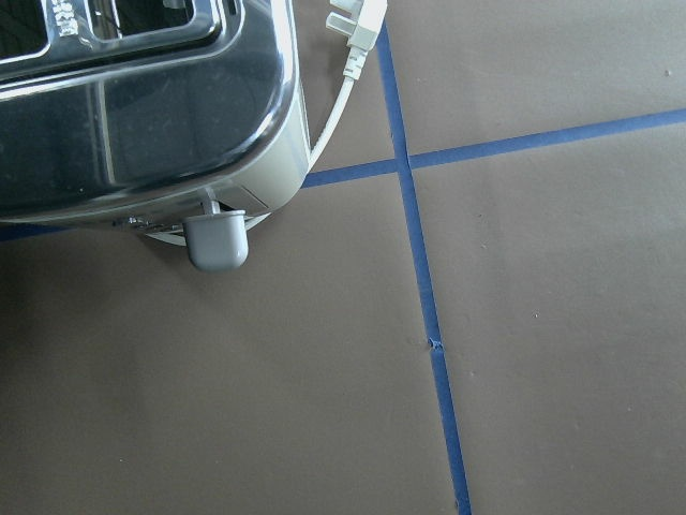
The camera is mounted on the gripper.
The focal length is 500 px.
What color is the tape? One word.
Blue

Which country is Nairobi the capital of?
Kenya

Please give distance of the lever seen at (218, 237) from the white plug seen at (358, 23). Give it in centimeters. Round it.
Around 19 centimetres.

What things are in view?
A shiny toaster-like appliance with a lever, a white cord and plug, and strips of blue tape on a brownish-gray surface.

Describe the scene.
A shiny appliance that looks like a toaster sits at the upper left on a flat brownish-gray surface, with a lever sticking out from its end. Its white cord runs beneath and beside it to a plug near the top. Strips of blue tape cross on the surface, dividing it into sections.

